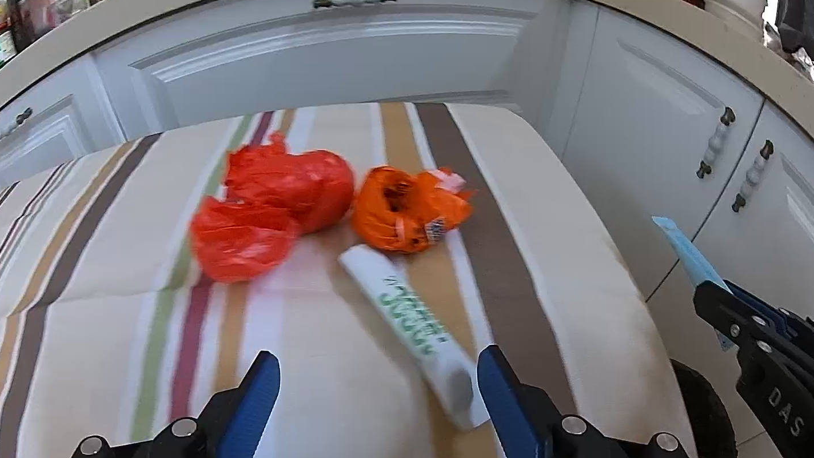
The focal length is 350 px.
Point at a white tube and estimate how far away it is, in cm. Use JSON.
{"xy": [413, 330], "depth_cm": 13.3}
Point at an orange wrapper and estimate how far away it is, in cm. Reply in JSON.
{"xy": [407, 215], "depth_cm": 15.7}
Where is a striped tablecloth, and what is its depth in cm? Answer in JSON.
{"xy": [87, 341], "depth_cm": 14.0}
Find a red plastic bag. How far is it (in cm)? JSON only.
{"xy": [270, 210], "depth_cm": 14.7}
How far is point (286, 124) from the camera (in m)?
0.275
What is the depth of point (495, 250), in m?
0.174
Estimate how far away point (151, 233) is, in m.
0.194
